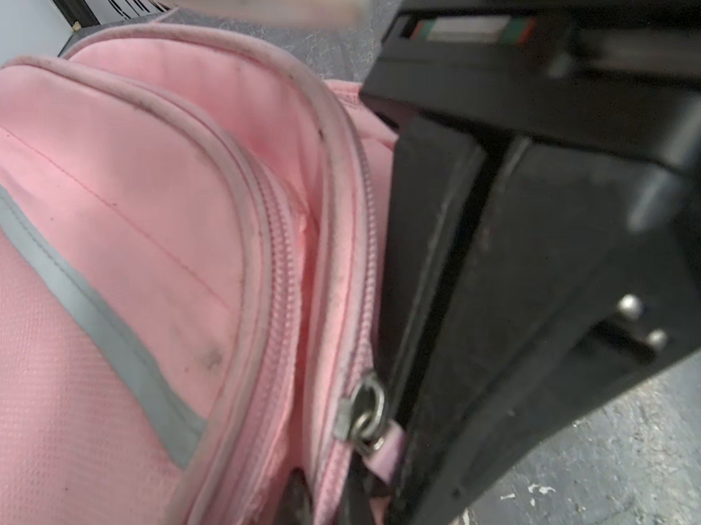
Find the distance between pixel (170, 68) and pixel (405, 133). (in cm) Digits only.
9.9
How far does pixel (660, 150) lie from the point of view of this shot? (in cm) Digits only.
5.2
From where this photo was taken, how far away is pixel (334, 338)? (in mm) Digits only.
85
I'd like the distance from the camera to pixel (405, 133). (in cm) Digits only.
8.4
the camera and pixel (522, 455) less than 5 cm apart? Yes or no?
no
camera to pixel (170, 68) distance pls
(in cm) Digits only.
13.9
